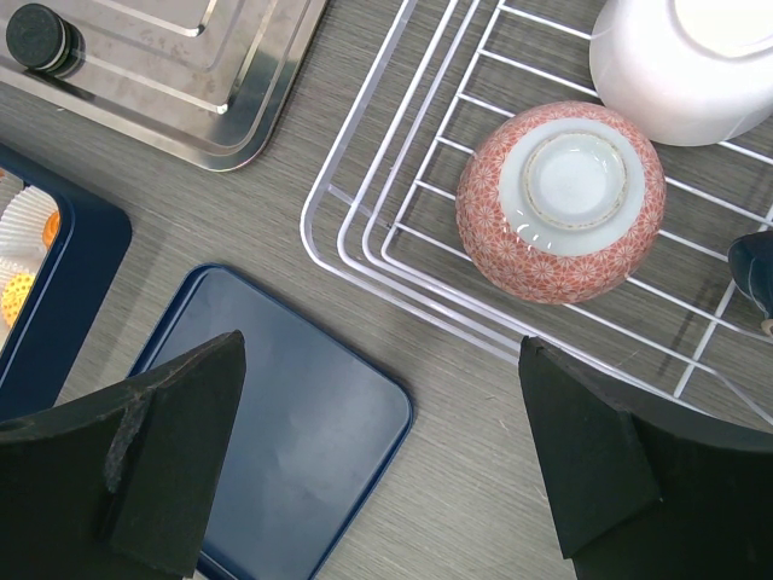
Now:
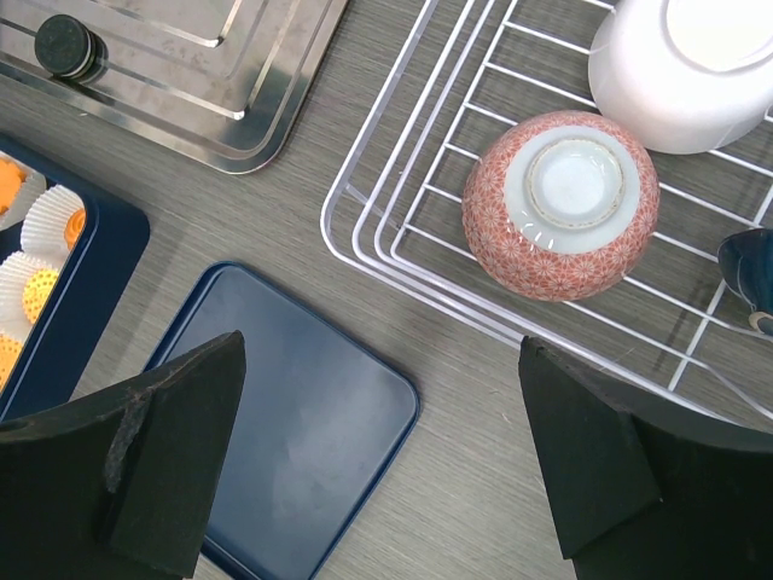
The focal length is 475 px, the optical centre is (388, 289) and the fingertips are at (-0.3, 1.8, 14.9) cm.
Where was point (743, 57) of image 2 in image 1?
[756, 41]
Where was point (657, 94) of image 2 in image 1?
[664, 82]
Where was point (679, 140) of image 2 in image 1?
[686, 131]
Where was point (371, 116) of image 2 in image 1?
[355, 107]
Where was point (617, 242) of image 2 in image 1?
[620, 243]
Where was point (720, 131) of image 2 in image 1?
[731, 121]
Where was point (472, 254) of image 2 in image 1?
[467, 254]
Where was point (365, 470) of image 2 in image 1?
[358, 479]
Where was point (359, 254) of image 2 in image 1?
[344, 257]
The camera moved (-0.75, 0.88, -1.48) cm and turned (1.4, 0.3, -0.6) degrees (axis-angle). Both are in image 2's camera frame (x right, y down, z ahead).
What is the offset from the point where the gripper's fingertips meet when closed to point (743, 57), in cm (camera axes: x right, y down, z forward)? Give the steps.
Same point in image 1: (756, 41)
Lens distortion: small
With the camera's turn undone = (756, 41) rotated by (-1.4, -0.3, 0.6) degrees = (750, 60)
Parallax in x = 750 − 743 = 7 px, too small to triangulate
Estimated depth ≈ 22.9 cm
Right of the camera ≈ 17.4 cm
Down from the camera ≈ -11.3 cm
From the fingertips = (right, down, depth) − fingertips = (17.4, -11.3, 22.9) − (-0.3, 1.8, 14.9) = (17.7, -13.1, 8.0) cm
Between the fingers? no
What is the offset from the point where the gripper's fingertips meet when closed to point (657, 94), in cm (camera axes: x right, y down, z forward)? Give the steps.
Same point in image 1: (664, 82)
Lens distortion: small
With the camera's turn undone = (664, 82) rotated by (-1.4, -0.3, 0.6) degrees = (660, 99)
Parallax in y = 99 − 94 = 5 px, too small to triangulate
Estimated depth ≈ 25.0 cm
Right of the camera ≈ 14.4 cm
Down from the camera ≈ -10.4 cm
From the fingertips = (right, down, depth) − fingertips = (14.4, -10.4, 25.0) − (-0.3, 1.8, 14.9) = (14.7, -12.2, 10.1) cm
Between the fingers? no
